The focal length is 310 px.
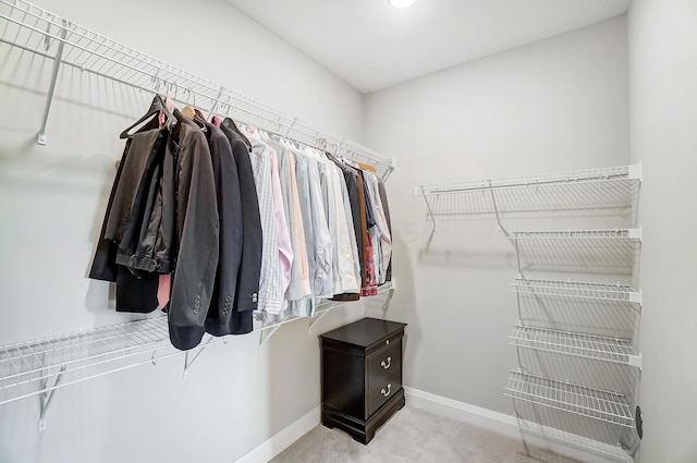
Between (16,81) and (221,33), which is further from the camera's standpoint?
(221,33)

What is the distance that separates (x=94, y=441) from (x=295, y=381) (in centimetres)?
110

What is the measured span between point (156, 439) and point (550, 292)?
2297mm

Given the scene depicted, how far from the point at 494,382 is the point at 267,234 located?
193cm

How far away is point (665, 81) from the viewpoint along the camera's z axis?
119 centimetres

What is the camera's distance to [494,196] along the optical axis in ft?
7.22

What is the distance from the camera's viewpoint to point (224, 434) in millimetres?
1666

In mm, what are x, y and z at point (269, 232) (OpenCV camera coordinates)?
(-323, 4, 1276)

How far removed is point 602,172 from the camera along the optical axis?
5.93ft

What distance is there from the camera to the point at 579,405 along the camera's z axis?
1.75 meters

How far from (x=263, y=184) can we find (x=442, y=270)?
1.62m

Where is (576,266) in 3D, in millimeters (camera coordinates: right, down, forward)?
(1406, 215, 1925)

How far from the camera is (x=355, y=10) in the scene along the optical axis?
178 centimetres

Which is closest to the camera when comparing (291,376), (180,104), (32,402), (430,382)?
(32,402)

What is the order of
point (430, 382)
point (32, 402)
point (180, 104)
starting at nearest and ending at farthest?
point (32, 402) → point (180, 104) → point (430, 382)

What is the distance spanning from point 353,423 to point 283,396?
1.66ft

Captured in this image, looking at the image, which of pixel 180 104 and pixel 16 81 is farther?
pixel 180 104

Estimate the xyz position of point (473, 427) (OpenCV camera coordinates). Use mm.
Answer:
(875, 1376, 2191)

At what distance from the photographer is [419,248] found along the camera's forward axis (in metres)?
2.53

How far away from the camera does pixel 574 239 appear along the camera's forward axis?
1.92 metres

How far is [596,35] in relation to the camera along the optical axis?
1893mm

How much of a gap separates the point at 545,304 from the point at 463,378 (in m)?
0.79
